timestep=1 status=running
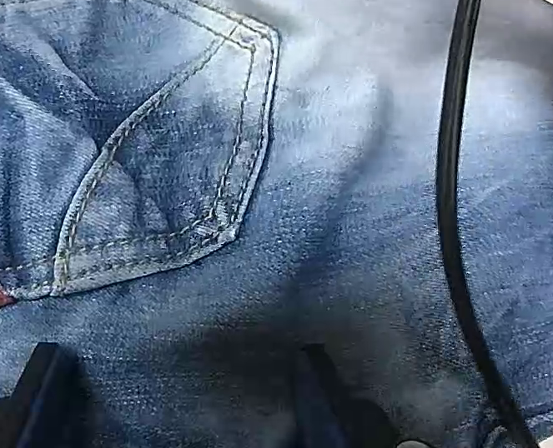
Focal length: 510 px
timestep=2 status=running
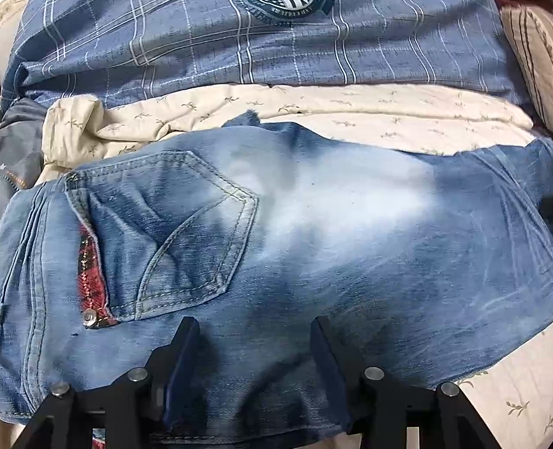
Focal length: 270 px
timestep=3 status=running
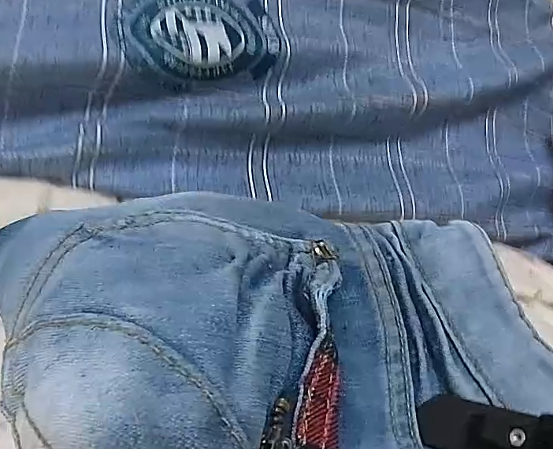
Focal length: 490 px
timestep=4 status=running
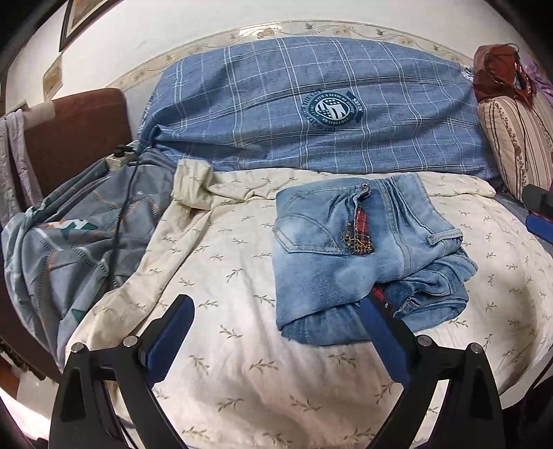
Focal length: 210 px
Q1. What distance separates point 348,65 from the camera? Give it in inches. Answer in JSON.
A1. {"answer_in": 15.9}

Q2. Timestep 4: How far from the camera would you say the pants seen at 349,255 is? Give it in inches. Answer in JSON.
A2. {"answer_in": 7.5}

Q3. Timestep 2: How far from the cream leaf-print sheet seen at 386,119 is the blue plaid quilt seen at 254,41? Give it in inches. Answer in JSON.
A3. {"answer_in": 8.9}

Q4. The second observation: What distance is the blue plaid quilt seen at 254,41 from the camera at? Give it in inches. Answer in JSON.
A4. {"answer_in": 13.4}

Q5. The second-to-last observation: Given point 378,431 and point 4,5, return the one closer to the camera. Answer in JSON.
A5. {"answer": "point 378,431"}

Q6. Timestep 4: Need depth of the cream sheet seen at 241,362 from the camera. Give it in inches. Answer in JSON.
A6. {"answer_in": 6.7}

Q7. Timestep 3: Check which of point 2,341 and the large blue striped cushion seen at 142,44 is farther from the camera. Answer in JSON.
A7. {"answer": "large blue striped cushion seen at 142,44"}

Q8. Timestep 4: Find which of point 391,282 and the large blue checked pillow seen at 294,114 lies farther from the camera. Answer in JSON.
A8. {"answer": "large blue checked pillow seen at 294,114"}

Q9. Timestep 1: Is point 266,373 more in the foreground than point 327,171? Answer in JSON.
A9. {"answer": true}

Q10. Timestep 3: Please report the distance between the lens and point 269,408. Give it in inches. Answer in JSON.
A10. {"answer_in": 4.4}

